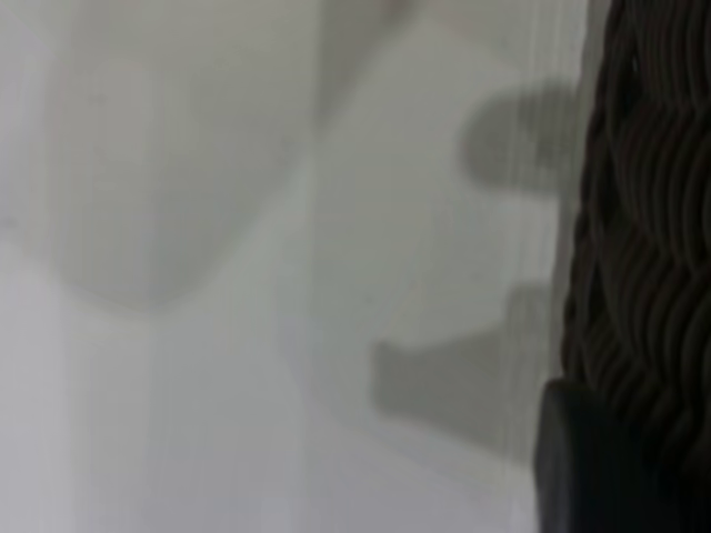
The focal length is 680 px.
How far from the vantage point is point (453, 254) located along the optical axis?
225 millimetres

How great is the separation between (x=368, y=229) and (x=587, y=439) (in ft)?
0.453

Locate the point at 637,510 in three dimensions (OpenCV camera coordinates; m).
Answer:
(0.034, 0.029, 0.085)

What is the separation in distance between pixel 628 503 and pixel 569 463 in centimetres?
1.2

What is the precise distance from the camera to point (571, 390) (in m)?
0.121

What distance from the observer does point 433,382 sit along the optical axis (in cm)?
23.3

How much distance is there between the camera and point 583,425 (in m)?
0.107

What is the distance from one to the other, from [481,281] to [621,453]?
12.6 cm

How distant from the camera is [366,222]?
23.1 centimetres

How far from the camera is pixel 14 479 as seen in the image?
0.947 ft

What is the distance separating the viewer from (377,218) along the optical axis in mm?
230

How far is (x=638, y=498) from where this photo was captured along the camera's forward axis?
0.289 feet

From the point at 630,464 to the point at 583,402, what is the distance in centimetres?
1.9

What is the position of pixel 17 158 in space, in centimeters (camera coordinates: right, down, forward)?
(-13.2, -4.5, 26.3)

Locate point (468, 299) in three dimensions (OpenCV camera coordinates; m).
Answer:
(0.035, 0.008, 0.226)

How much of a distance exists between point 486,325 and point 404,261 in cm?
3.4

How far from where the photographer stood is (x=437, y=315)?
230mm
